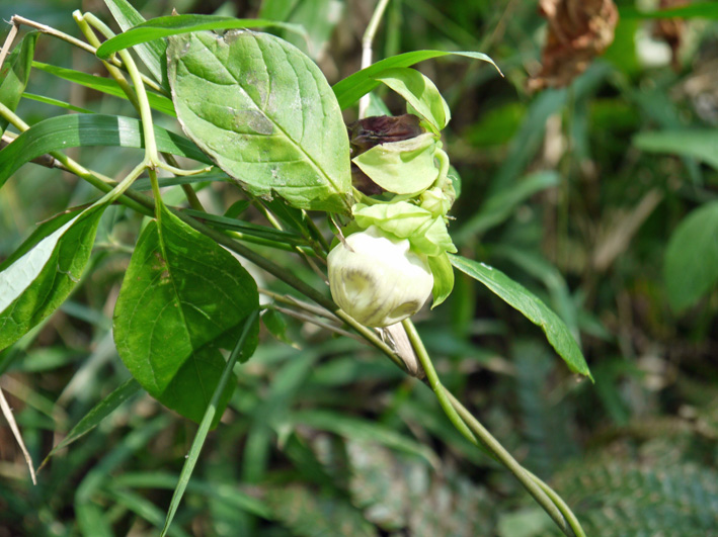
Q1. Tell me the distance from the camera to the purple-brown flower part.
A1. About 19.3 centimetres from the camera.

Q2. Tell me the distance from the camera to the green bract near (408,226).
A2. About 17.7 centimetres from the camera.

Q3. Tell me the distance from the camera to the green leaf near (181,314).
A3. About 19.8 centimetres from the camera.

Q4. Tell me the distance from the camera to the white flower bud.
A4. About 17.5 centimetres from the camera.

